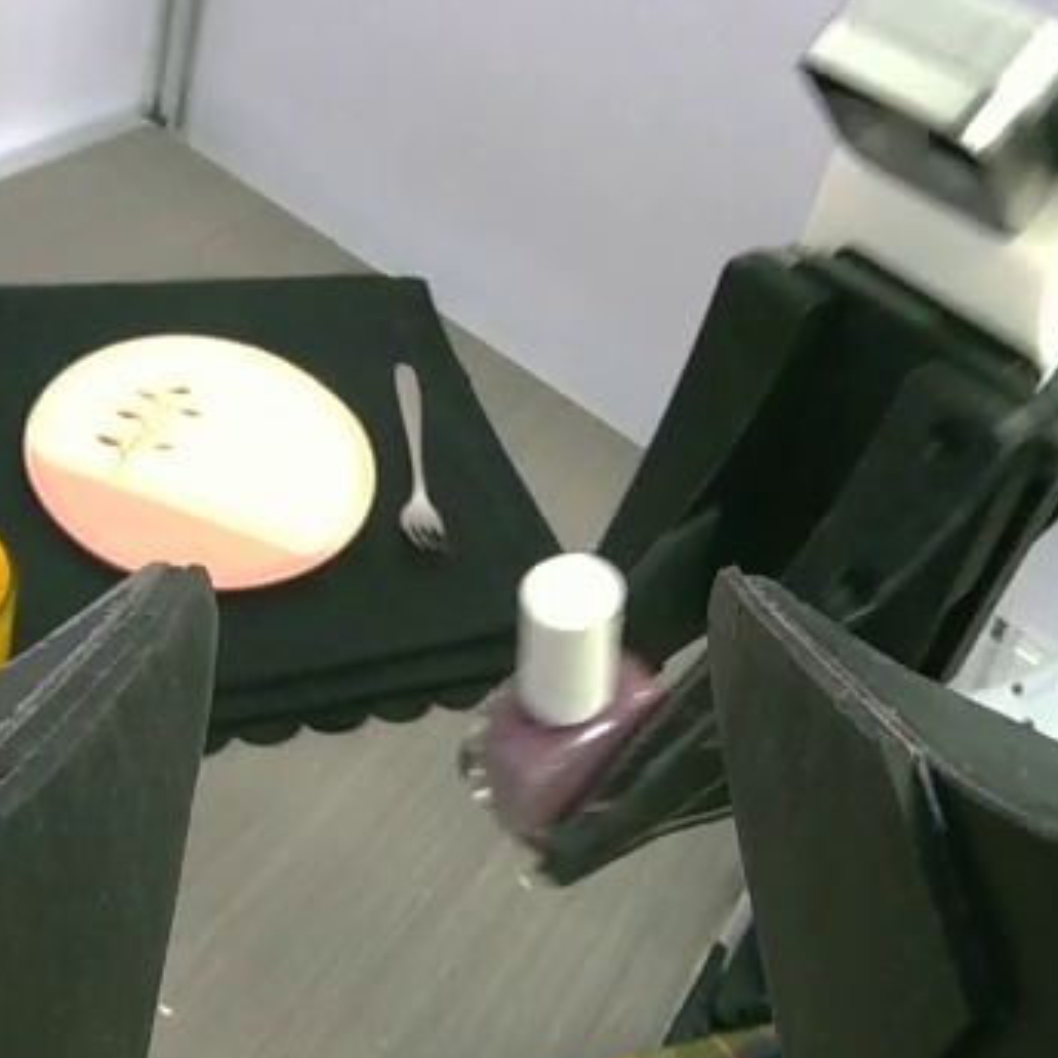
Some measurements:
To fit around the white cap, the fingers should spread 17 mm.
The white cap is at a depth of 203 mm.
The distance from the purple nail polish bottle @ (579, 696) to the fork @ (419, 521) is 548 mm.
